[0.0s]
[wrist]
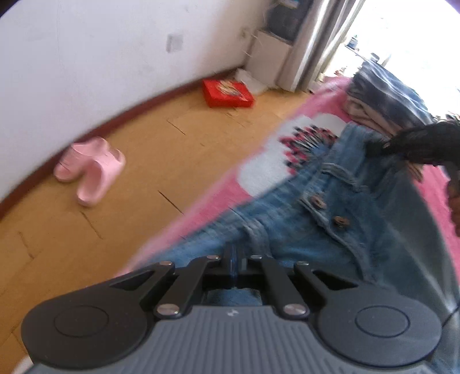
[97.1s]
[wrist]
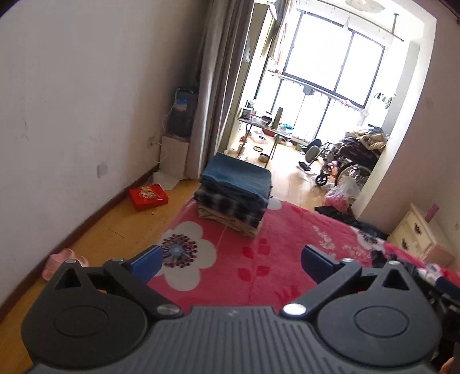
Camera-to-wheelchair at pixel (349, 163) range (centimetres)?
211.0
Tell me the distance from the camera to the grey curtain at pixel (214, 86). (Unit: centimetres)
147.4
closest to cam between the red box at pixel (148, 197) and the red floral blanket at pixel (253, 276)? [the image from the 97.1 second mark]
red floral blanket
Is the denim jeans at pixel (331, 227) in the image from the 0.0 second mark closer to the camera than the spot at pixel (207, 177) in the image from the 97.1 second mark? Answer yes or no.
yes
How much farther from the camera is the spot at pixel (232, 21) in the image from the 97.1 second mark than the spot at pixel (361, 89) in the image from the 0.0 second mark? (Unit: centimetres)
87.4
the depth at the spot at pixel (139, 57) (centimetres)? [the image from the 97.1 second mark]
97.1
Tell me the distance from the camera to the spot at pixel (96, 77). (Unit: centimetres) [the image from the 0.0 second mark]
58.2
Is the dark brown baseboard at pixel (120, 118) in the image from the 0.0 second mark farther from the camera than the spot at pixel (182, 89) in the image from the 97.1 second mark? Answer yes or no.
no
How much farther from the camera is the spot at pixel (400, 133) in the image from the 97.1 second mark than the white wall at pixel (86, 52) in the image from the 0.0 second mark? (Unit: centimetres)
92.0
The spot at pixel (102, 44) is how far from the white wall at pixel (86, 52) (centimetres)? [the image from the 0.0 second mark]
6.6
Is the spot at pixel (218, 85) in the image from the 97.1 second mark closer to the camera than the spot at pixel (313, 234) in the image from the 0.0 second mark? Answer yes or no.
no
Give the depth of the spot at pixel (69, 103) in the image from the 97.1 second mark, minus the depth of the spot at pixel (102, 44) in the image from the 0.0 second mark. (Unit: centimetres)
20.2
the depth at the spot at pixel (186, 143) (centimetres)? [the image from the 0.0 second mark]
88.6
